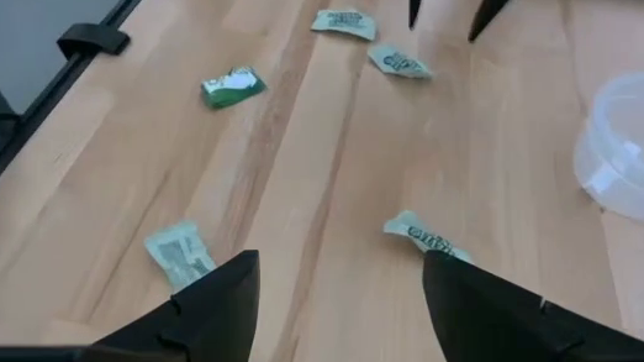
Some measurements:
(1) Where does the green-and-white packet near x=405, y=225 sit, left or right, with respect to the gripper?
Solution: My answer: right.
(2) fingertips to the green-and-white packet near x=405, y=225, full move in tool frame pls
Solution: Move the gripper 0.056 meters to the right, 0.051 meters down and 0.138 meters forward.
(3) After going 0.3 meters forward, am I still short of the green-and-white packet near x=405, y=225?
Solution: No.
